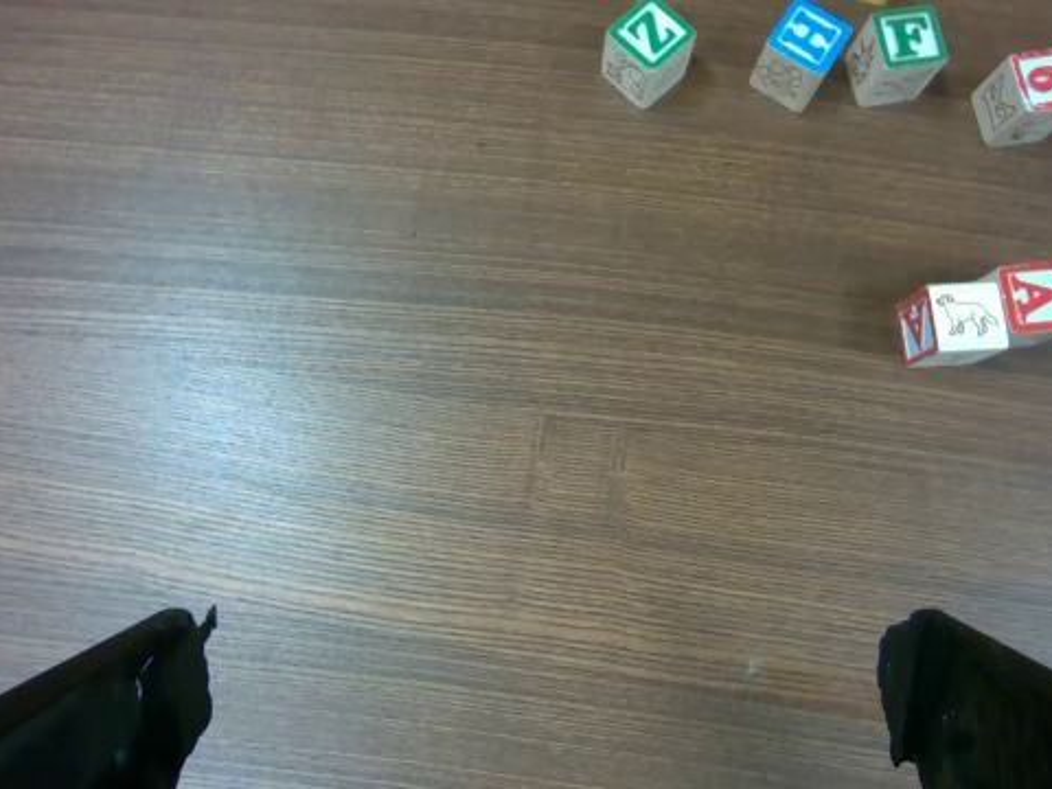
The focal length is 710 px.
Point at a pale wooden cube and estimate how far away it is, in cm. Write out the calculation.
Pixel: (954, 332)
Opposite edges: (948, 283), (956, 364)
Apparent span = sqrt((956 - 948)^2 + (364 - 283)^2) = 81 px
True span: about 3.4 cm
Depth = focal length * true span / apparent span = 710 * 3.4 / 81 = 29.8 cm
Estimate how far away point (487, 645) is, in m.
0.294
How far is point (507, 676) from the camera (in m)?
0.291
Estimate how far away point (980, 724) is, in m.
0.079
